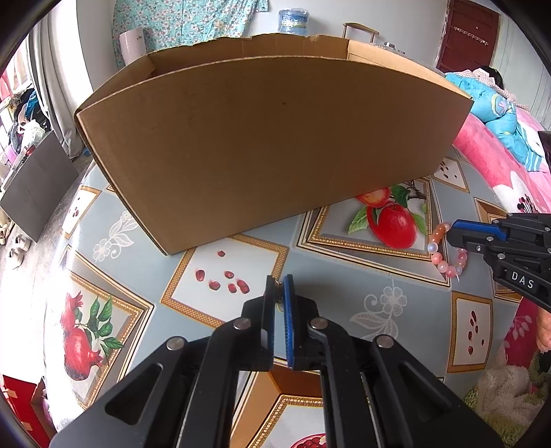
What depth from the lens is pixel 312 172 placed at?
122mm

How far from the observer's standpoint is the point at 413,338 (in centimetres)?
10.6

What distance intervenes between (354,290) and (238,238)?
0.086 meters

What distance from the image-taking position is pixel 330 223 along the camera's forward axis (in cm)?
15.6

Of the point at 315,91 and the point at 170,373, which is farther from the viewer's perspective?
the point at 315,91

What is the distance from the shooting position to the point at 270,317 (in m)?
0.082

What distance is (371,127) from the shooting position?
10.4cm

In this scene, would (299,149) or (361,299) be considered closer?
(299,149)

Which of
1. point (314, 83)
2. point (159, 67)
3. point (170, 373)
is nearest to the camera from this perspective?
point (170, 373)

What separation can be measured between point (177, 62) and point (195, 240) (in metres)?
0.225

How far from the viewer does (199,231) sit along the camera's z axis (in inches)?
5.06

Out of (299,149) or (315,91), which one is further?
(299,149)

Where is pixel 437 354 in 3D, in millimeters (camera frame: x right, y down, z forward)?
(114, 86, 97)

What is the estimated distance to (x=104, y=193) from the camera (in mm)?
171

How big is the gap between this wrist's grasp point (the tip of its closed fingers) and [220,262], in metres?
0.040

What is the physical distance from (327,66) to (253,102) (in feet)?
0.114

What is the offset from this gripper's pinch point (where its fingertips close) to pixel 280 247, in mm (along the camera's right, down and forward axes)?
(3, -25, 14)

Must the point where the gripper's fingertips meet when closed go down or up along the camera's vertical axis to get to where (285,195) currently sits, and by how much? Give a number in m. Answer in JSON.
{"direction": "up", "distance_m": 0.058}

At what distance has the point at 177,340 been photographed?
6.2cm

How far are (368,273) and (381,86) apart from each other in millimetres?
117

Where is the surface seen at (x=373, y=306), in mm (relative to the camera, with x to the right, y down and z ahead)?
(64, 48, 121)

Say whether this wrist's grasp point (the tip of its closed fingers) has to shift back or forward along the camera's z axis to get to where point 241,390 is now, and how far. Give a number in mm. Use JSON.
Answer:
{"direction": "back", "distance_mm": 38}

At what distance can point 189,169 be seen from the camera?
0.088m

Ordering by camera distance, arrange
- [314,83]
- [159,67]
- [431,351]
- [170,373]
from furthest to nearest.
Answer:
[159,67], [431,351], [314,83], [170,373]

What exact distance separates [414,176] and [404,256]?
100mm

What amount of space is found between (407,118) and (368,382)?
0.147 m

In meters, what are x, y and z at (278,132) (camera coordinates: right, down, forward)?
(0.001, -0.045, 0.089)
